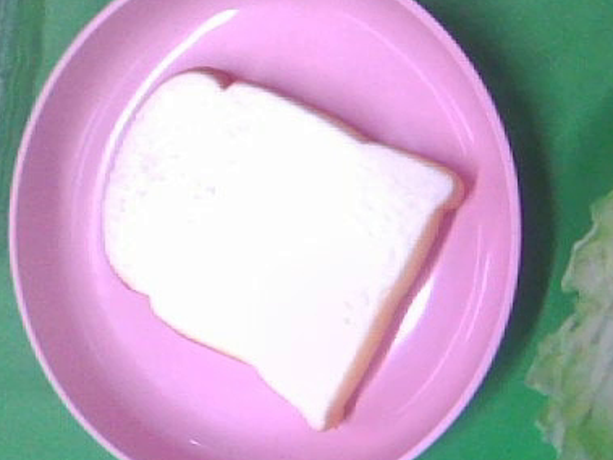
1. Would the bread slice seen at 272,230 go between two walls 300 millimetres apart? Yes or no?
yes
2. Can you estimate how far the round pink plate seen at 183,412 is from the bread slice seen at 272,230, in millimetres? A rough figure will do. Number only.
91
